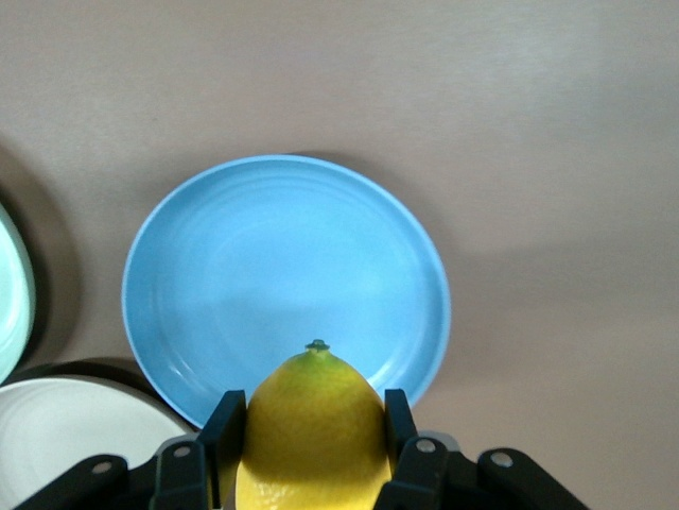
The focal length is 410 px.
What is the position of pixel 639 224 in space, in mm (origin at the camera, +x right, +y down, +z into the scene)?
(180, -19, 247)

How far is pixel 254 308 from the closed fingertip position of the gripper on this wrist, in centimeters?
10.9

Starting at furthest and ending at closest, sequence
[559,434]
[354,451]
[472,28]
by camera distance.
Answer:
[559,434] > [472,28] > [354,451]

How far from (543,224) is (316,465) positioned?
19.9 centimetres

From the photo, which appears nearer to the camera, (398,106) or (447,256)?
(398,106)

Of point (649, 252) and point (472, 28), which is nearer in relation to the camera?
point (472, 28)

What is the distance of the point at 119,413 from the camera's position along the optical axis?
28.2 centimetres

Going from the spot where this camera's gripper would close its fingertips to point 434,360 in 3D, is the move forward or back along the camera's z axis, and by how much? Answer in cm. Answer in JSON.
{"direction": "forward", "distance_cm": 8.7}

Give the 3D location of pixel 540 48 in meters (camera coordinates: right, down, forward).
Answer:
(0.108, -0.113, 0.221)

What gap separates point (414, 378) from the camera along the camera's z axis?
26.1 centimetres

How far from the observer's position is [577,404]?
28.4 centimetres

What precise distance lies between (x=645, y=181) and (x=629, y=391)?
145 millimetres

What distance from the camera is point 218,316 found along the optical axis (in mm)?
260

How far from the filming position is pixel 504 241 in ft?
0.829

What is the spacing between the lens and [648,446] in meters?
0.293

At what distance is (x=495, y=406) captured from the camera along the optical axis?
0.942ft

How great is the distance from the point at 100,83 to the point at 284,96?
4.19 inches

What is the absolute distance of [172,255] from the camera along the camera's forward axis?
9.57 inches

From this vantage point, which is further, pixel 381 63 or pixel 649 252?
pixel 649 252

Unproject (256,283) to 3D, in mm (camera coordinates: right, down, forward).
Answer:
(-53, 16, 254)

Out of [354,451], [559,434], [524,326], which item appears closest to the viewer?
[354,451]

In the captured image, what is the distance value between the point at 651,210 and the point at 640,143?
0.042 metres

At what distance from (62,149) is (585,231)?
1.051ft

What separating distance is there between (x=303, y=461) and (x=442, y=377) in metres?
0.178

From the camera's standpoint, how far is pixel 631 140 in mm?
233

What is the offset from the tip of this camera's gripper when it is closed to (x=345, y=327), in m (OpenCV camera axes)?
(0.013, -0.015, 0.098)

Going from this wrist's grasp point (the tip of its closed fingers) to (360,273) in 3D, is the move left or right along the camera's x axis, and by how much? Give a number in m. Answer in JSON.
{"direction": "right", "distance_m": 0.022}
